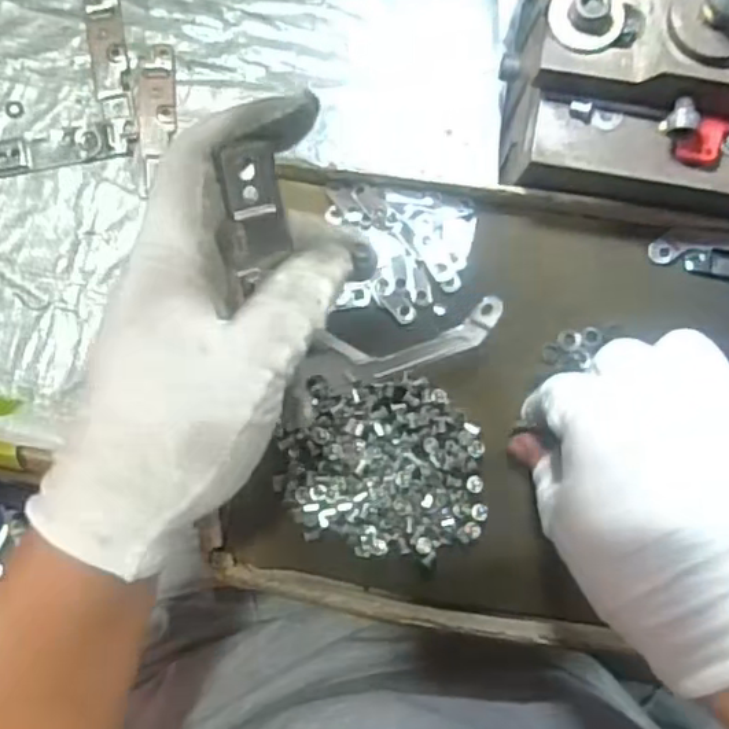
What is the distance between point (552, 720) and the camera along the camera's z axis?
13.43 inches

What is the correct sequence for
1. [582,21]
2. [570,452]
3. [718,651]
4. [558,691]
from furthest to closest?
1. [558,691]
2. [582,21]
3. [570,452]
4. [718,651]

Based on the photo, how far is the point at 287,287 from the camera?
259mm

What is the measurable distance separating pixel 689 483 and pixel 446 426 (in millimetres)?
105

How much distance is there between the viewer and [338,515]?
0.343 meters

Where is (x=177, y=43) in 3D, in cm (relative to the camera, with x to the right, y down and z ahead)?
(-10.7, -18.2, 45.1)

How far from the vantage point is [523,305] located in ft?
1.213

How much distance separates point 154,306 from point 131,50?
0.897ft

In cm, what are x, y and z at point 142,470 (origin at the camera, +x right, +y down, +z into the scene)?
(-6.6, 3.1, 23.2)

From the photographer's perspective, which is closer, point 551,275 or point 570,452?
point 570,452

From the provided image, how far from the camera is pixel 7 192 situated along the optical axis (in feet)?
1.432

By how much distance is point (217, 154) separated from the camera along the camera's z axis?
0.254 meters

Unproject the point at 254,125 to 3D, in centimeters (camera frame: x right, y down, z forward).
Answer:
(-3.5, -7.5, 25.1)

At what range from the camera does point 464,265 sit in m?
0.371

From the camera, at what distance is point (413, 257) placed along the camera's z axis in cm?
36.9

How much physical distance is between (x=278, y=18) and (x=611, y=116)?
0.210m

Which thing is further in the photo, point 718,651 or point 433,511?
point 433,511

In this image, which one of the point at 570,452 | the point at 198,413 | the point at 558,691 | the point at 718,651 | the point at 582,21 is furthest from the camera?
the point at 558,691

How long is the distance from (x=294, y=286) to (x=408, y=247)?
0.393ft

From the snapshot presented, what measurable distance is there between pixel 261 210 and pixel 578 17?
0.157 meters

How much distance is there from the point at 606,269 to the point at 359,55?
19.3cm

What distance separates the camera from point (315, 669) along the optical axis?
0.398 m

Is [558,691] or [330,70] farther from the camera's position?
[330,70]
